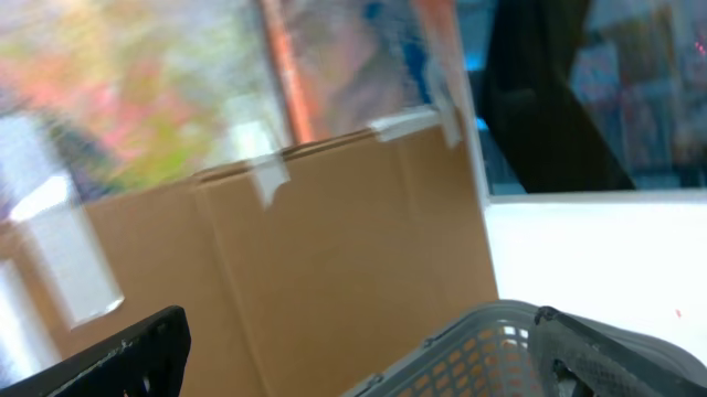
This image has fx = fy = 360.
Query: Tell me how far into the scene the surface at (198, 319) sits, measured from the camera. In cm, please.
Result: 47.3 centimeters.
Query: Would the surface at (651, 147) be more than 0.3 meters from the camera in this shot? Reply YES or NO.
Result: YES.
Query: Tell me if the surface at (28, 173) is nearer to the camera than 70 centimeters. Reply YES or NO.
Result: YES.
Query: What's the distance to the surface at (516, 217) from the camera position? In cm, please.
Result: 80.4 centimeters.
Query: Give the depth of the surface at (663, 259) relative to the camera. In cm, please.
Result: 61.8 centimeters.
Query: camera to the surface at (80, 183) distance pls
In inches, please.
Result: 15.9 inches.
